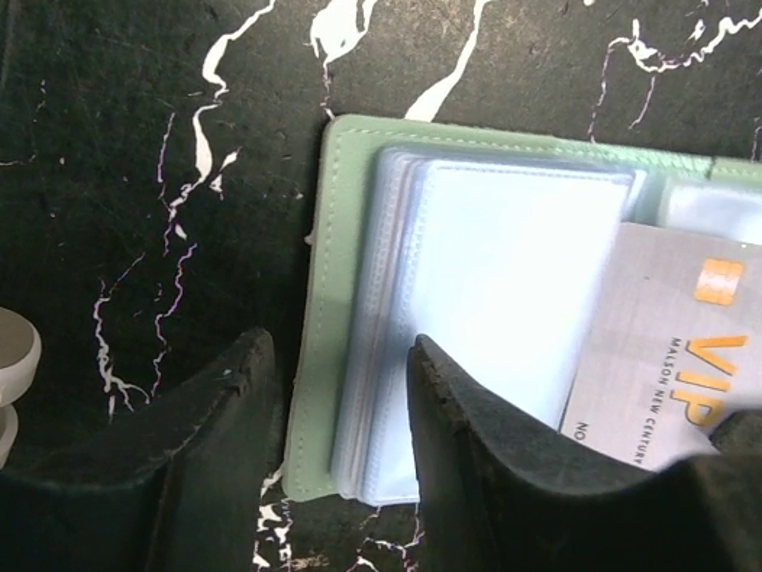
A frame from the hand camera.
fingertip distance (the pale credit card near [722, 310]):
94 mm
